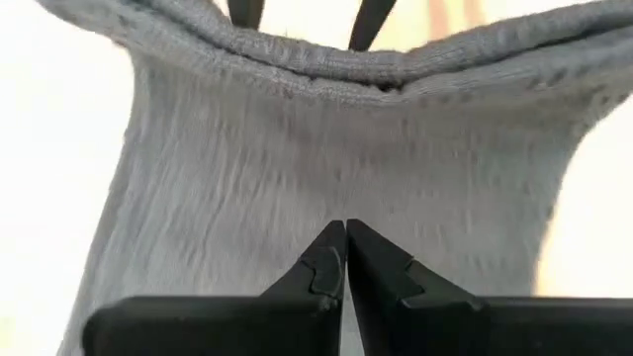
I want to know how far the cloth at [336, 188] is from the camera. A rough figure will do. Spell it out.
One hundred seventy-one millimetres.
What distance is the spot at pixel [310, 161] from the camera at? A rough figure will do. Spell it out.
One hundred seventy-one millimetres.
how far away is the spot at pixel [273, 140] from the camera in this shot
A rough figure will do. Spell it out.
One hundred seventy millimetres.
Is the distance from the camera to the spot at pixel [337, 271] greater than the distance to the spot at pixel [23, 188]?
No.
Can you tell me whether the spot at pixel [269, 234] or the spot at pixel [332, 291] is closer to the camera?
The spot at pixel [332, 291].
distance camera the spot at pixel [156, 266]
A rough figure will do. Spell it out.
One hundred sixty-five millimetres.
